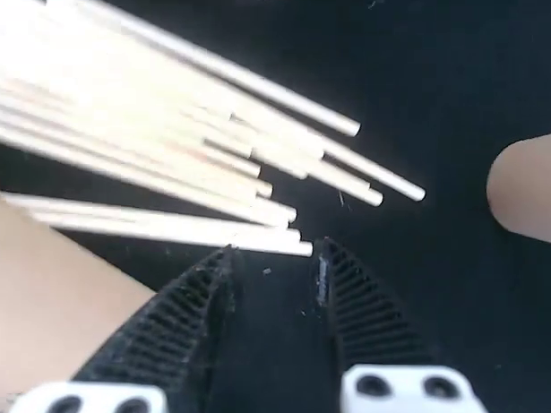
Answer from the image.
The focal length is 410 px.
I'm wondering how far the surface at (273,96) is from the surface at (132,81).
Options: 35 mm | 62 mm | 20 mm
62 mm
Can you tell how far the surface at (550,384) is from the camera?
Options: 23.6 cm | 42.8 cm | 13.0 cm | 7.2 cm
23.6 cm
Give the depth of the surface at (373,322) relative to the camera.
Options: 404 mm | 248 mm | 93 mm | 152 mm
93 mm
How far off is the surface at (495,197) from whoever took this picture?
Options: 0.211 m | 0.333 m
0.211 m
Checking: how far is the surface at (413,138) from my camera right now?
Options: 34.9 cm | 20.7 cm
20.7 cm
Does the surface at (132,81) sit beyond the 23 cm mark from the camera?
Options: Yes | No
No
